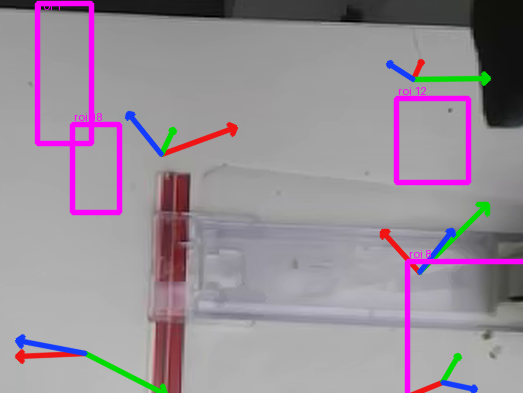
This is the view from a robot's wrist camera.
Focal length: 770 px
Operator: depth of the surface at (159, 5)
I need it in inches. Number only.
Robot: 31.6
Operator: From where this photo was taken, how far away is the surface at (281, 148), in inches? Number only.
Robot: 11.1
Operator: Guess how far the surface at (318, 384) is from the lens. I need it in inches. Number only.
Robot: 10.5
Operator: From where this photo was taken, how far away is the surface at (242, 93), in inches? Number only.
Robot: 11.2
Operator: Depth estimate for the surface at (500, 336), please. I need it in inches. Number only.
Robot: 10.7
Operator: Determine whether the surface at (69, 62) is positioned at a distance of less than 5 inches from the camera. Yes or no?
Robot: no
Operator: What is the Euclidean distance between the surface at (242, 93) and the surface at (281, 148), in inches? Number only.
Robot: 1.0
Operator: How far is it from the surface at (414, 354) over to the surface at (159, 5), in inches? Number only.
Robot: 23.9
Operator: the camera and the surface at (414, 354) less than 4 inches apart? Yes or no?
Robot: no
